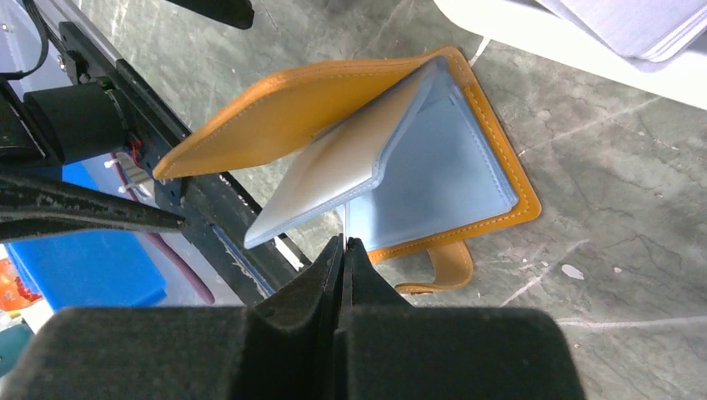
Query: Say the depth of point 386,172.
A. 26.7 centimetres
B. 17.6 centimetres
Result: B
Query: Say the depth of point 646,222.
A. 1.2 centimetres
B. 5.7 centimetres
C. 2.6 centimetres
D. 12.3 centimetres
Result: D
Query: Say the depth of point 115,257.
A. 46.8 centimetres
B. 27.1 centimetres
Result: A
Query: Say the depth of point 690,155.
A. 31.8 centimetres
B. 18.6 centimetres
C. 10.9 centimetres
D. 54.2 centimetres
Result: C
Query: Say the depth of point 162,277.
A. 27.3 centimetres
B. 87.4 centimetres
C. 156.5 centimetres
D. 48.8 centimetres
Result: D
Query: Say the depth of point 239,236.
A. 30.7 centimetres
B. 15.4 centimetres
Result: A
